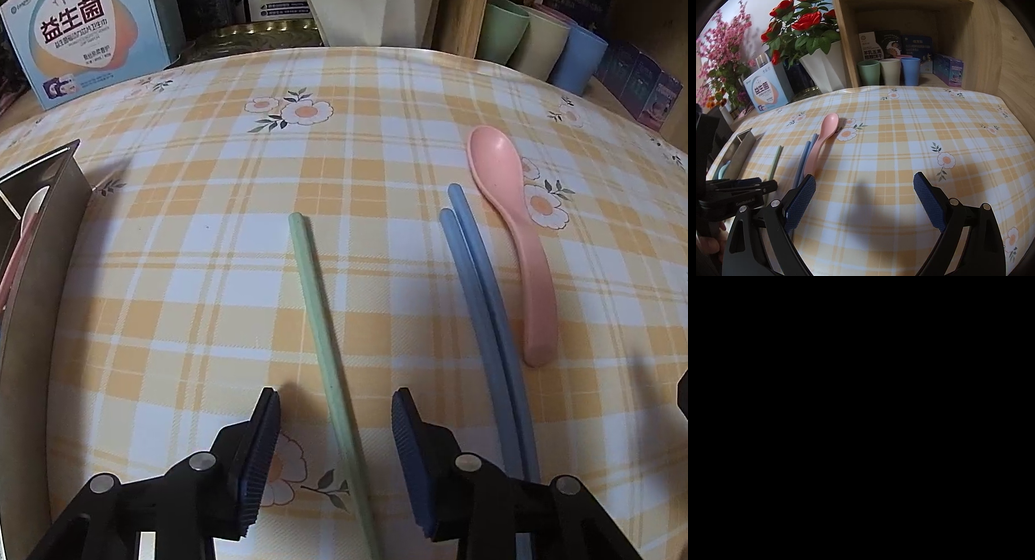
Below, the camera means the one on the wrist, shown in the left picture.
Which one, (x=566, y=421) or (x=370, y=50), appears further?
(x=370, y=50)

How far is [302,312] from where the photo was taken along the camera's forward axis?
0.149 m

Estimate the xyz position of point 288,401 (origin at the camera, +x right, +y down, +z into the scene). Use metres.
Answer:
(-0.022, 0.047, 0.128)

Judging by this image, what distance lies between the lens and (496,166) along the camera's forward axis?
0.189 m

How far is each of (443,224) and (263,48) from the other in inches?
15.15

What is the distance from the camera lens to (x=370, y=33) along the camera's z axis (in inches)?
11.55

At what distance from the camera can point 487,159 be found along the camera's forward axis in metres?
0.191

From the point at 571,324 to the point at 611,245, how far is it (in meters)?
0.085

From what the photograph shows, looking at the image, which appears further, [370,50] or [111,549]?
[370,50]

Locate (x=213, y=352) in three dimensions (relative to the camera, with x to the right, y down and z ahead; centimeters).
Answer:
(-5.5, 3.0, 13.8)

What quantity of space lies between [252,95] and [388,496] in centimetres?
28.9

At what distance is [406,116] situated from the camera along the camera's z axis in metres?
0.237

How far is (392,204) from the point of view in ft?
0.607

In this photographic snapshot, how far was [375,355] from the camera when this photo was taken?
139mm

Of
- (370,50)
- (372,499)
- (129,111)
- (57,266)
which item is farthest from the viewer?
(370,50)

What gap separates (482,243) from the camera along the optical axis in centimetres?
16.6

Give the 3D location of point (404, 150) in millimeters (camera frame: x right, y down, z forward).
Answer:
(39, -85, 213)

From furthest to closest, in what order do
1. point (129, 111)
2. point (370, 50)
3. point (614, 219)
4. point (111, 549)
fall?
point (370, 50) > point (129, 111) > point (614, 219) > point (111, 549)

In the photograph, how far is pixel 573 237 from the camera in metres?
0.181

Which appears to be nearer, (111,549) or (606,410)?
(111,549)

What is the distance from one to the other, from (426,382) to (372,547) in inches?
2.71

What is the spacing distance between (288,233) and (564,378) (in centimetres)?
15.2
